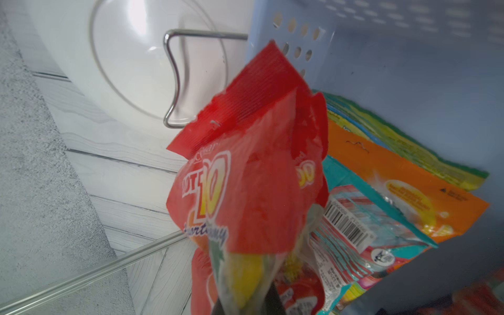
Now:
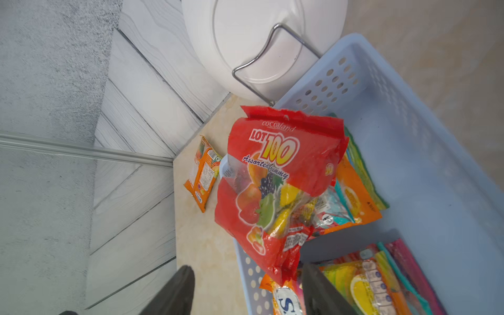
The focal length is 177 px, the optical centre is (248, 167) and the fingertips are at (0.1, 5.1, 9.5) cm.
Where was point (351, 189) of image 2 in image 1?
[399, 182]
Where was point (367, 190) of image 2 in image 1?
[427, 167]
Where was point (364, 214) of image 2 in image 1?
[449, 215]
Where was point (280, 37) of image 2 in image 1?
[191, 48]
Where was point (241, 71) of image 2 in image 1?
[176, 114]
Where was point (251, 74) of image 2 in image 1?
[191, 110]
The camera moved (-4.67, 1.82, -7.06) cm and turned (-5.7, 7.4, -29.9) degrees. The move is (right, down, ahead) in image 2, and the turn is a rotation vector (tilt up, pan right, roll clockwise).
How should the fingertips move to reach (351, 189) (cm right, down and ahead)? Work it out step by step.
Same point in image 1: (399, 182)
Lens distortion: small
Corrected for the turn = (399, 182) rotated by (5.7, -7.4, 29.9) degrees = (342, 225)
Parallax in y = 225 − 189 = 36 px
Pixels from centre = 225 − 167 = 58 px
Depth = (focal length × move down − pixels from centre × move ahead) ÷ parallax = (177 × 1.82 − 58 × (-7.06)) ÷ 36 = (322.14 − (-409.48)) ÷ 36 = 731.62 ÷ 36 = 20.3 cm
Right of the camera = (x − centre x) × depth ÷ focal length = (351 − 248) × 20.3 ÷ 177 = 11.8 cm
Down from the camera = (y − centre y) × depth ÷ focal length = (189 − 167) × 20.3 ÷ 177 = 2.5 cm
From the fingertips = (right, down, depth) − fingertips = (11.8, 2.5, 20.3) − (0.1, 5.1, 9.5) = (11.7, -2.6, 10.8) cm
If I closed now, would that point be between the fingertips? no
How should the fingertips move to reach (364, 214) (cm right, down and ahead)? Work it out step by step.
Same point in image 1: (449, 215)
Lens distortion: small
Corrected for the turn = (449, 215) rotated by (5.7, -7.4, 29.9) degrees = (360, 267)
Parallax in y = 267 − 214 = 53 px
Pixels from centre = 267 − 167 = 100 px
Depth = (focal length × move down − pixels from centre × move ahead) ÷ parallax = (177 × 1.82 − 100 × (-7.06)) ÷ 53 = (322.14 − (-706)) ÷ 53 = 1028.14 ÷ 53 = 19.4 cm
Right of the camera ≈ 12.8 cm
Down from the camera ≈ 4.8 cm
From the fingertips = (right, down, depth) − fingertips = (12.8, 4.8, 19.4) − (0.1, 5.1, 9.5) = (12.7, -0.3, 9.9) cm
If I closed now, would that point be between the fingertips? no
